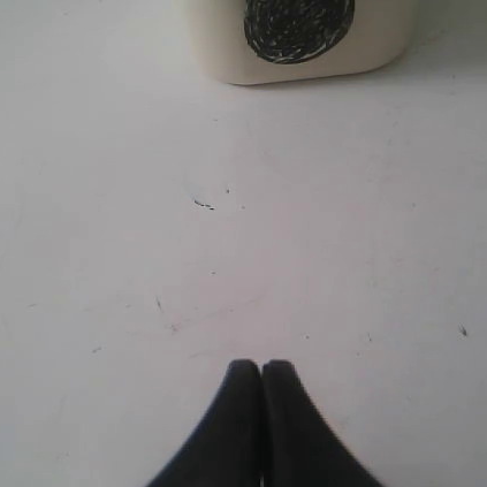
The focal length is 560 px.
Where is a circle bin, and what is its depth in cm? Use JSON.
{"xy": [301, 47], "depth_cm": 33.7}
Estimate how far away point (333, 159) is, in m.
0.321
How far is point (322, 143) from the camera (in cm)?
33.1
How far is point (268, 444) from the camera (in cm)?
8.9
